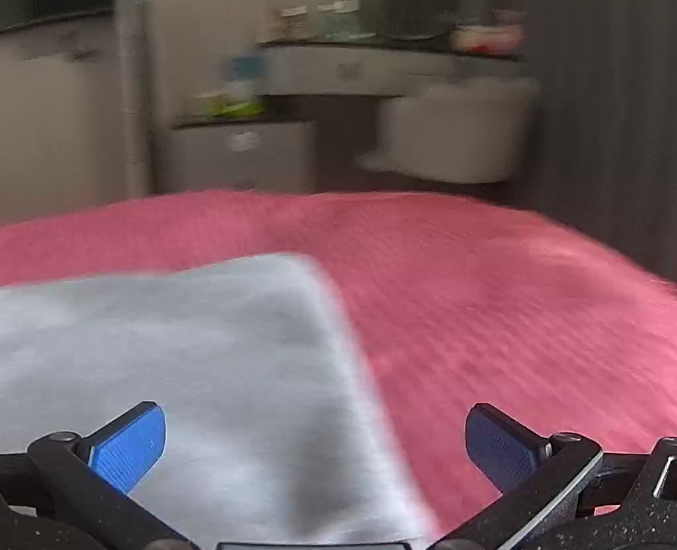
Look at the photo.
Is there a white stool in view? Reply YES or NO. YES
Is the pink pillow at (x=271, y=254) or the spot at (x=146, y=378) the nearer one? no pink pillow in view
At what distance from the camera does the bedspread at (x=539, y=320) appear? 34.3 cm
